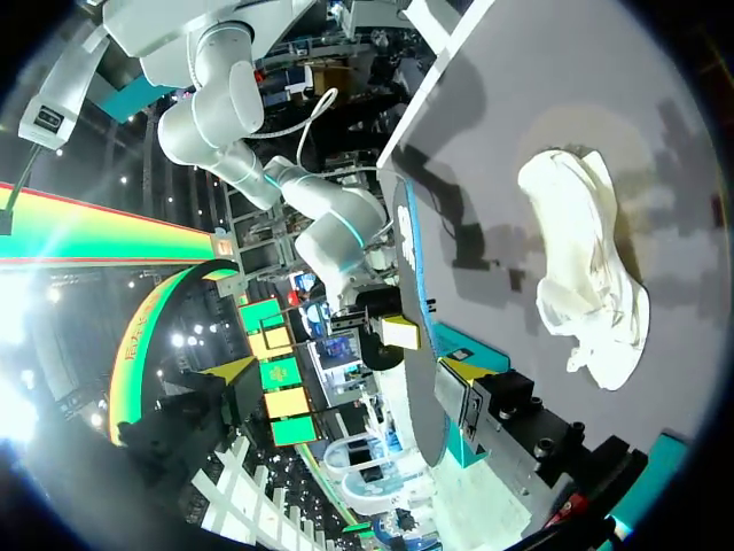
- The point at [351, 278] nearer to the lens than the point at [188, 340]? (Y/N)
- Y
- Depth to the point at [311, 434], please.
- Approximately 6.2 m.
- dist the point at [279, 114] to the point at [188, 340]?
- The distance is about 5.4 m.
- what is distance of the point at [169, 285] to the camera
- 4.0 m from the camera.
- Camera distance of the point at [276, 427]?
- Around 6.1 m.
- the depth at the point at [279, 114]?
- The depth is 2.1 m.
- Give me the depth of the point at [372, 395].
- Approximately 5.9 m.
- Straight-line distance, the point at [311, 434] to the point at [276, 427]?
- It comes to 1.1 m.
